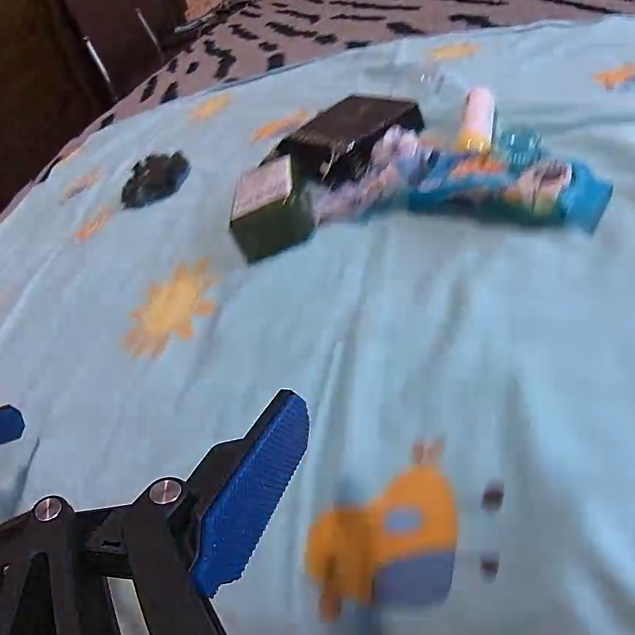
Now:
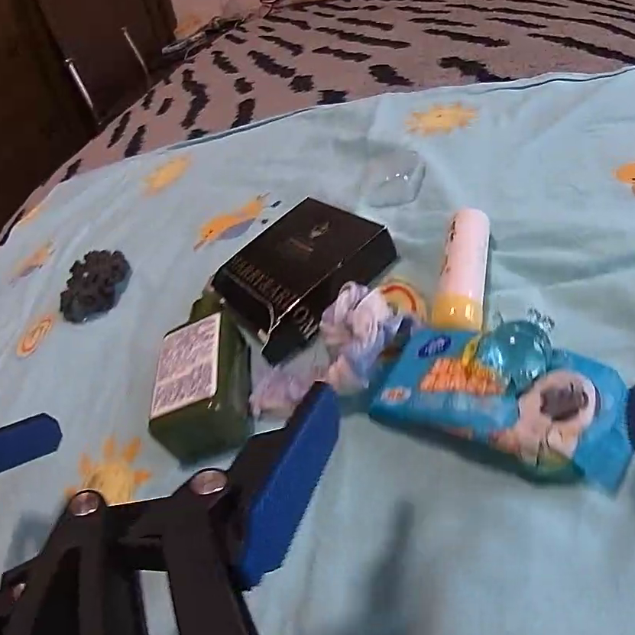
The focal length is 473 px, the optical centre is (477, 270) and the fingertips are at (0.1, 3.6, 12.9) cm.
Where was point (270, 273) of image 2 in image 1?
[328, 133]
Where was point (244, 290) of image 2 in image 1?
[307, 144]
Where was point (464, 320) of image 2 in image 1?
[477, 147]
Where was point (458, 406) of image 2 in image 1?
[476, 179]
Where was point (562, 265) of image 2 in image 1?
[549, 123]
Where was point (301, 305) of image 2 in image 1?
[354, 148]
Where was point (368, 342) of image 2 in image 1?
[410, 154]
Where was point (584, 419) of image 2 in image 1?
[564, 180]
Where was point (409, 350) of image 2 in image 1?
[438, 164]
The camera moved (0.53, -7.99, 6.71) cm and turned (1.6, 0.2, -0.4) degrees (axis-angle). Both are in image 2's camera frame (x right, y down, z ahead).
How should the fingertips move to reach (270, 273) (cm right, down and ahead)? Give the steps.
Match in image 1: (328, 133)
Lens distortion: too large to triangulate
Estimated depth: about 21.3 cm
Right of the camera: about -10.0 cm
Down from the camera: about 0.2 cm
Offset = (right, down, depth) - fingertips = (-10.0, 0.2, 21.3) - (0.1, 3.6, 12.9) = (-10.1, -3.4, 8.4) cm
Between the fingers? no
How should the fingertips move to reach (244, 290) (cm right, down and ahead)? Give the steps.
Match in image 1: (307, 144)
Lens distortion: too large to triangulate
Estimated depth: about 20.7 cm
Right of the camera: about -11.2 cm
Down from the camera: about 1.0 cm
Offset = (right, down, depth) - fingertips = (-11.2, 1.0, 20.7) - (0.1, 3.6, 12.9) = (-11.3, -2.6, 7.8) cm
Between the fingers? no
